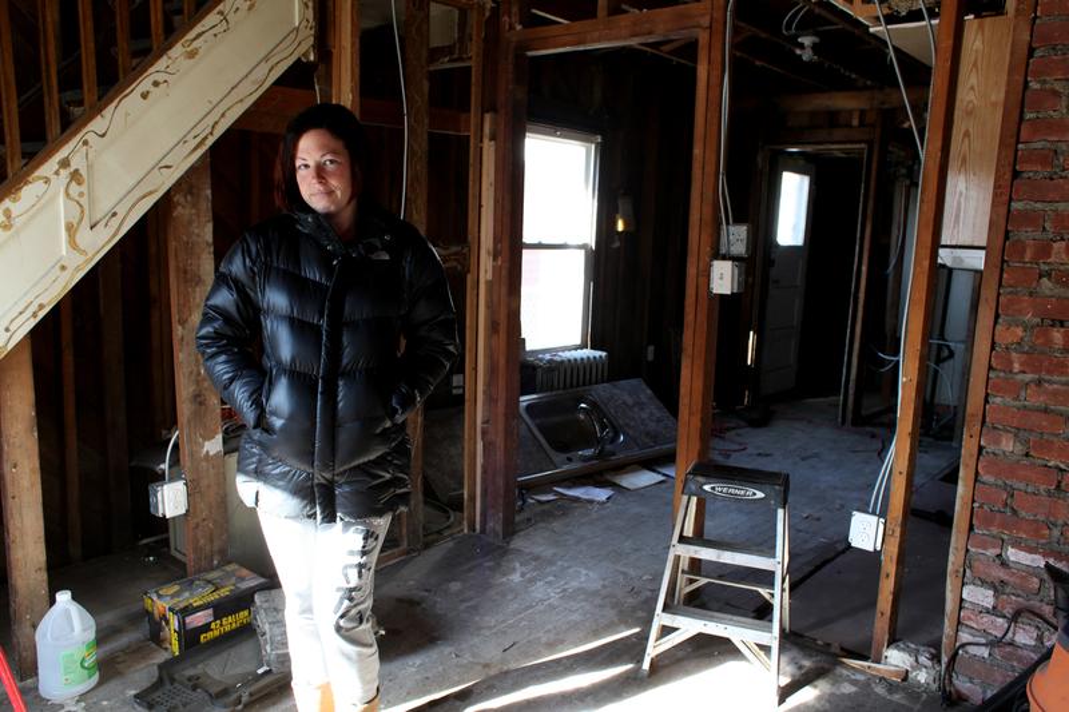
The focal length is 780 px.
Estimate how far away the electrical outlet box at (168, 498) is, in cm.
276.4
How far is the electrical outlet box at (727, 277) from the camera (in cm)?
276.0
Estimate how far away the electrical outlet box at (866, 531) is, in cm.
260.4
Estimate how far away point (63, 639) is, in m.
2.361
